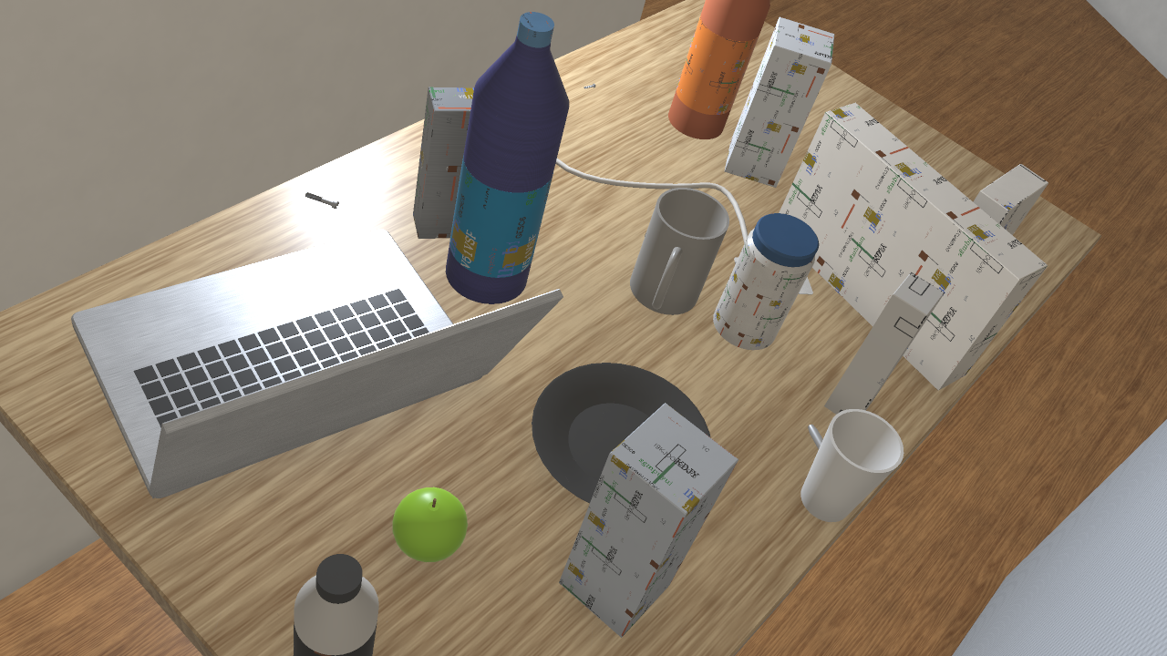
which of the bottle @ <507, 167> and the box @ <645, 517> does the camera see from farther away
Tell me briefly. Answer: The more distant is the bottle.
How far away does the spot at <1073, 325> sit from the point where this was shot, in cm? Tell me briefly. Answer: Around 231.6 centimeters.
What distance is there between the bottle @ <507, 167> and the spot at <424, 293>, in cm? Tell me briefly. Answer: It's about 18.2 centimeters.
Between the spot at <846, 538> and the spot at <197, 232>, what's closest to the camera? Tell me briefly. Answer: The spot at <197, 232> is the nearer one.
